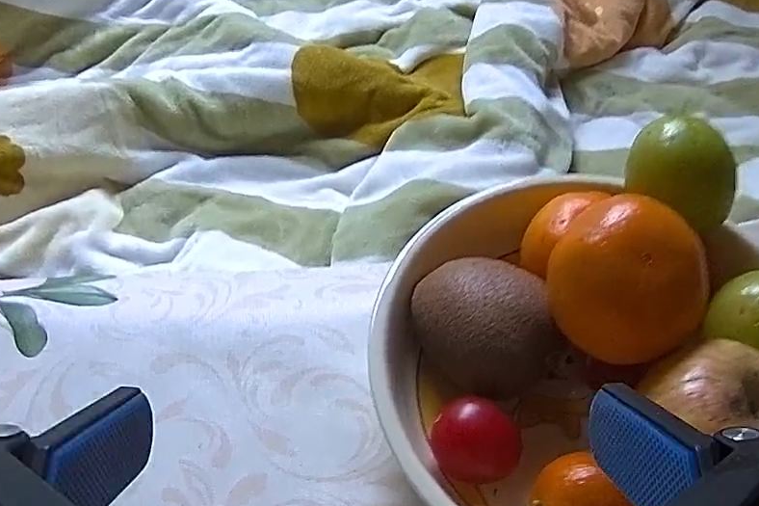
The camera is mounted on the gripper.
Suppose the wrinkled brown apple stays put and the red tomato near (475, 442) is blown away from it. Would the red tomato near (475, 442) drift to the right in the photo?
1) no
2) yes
1)

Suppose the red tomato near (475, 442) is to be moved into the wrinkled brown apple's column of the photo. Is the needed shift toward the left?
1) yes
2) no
2)

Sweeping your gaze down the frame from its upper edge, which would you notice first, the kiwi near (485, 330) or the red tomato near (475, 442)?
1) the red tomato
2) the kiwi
2)

